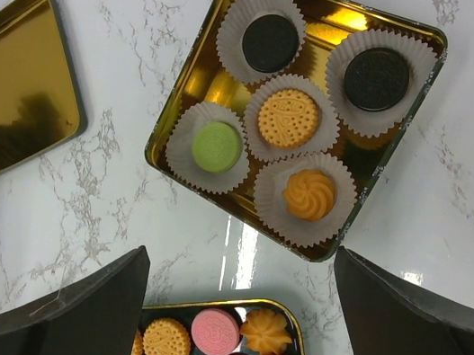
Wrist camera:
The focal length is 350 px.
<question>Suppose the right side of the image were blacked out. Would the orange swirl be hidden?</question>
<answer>Yes</answer>
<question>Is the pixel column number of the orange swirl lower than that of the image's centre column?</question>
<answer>No</answer>
